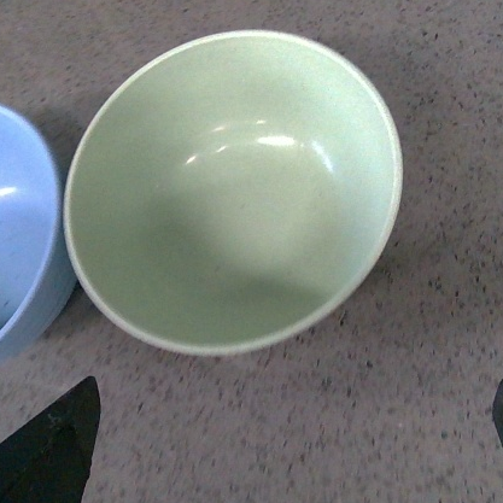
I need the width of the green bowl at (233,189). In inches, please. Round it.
5
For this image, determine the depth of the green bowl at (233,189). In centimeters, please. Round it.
24
